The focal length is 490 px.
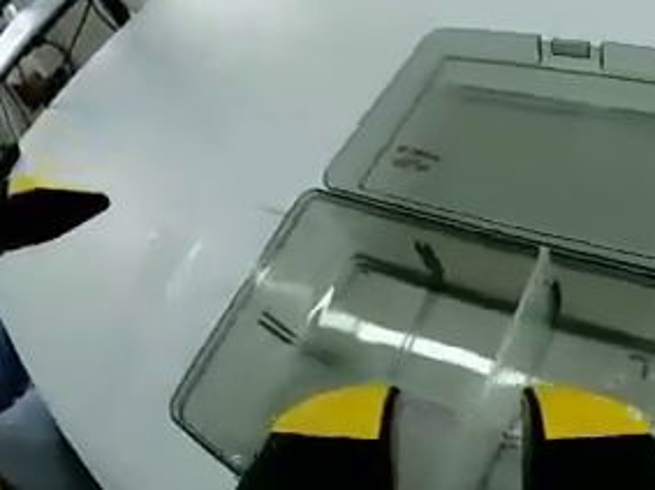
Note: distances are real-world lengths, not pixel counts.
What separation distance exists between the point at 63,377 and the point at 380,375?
233 millimetres

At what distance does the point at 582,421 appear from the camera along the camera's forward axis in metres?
0.083

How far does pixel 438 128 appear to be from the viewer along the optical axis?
9.10 inches

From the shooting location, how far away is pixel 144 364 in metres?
0.270

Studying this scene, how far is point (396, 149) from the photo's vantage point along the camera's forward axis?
22.6 centimetres

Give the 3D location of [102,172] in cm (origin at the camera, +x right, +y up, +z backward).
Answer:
(-21.4, 5.9, -42.2)

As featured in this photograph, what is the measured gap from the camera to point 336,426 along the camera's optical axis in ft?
0.298

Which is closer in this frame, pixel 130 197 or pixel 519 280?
pixel 519 280

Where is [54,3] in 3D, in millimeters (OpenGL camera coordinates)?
(-468, 353, -631)

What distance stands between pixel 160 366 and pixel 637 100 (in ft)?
0.950

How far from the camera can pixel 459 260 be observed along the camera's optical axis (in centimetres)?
19.0

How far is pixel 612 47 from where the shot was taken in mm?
187

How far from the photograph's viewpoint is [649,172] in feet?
0.594

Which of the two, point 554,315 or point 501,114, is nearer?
point 554,315

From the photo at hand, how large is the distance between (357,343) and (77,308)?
231mm

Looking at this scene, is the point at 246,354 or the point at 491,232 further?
the point at 246,354

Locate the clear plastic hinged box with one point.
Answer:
(452, 370)

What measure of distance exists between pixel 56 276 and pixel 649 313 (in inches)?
15.97
